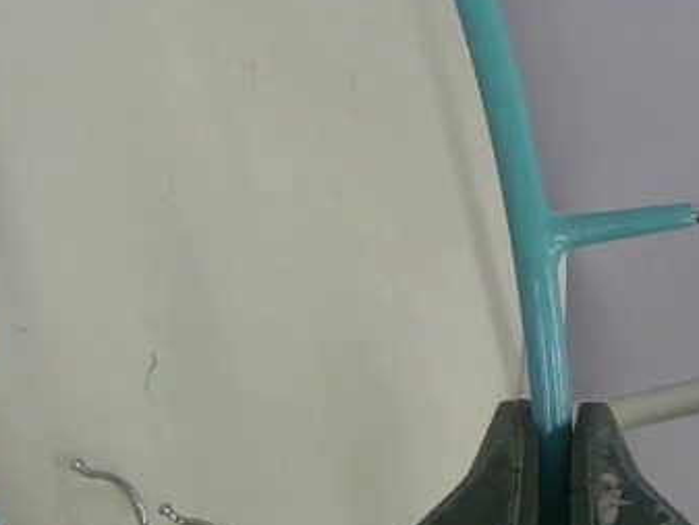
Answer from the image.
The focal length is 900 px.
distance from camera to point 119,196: 42 centimeters.
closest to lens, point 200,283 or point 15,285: Point 15,285.
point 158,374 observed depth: 41 centimeters.
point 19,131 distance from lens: 39 centimeters.
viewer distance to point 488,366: 62 centimeters.
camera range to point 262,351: 46 centimeters.
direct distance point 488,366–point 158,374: 27 centimeters.
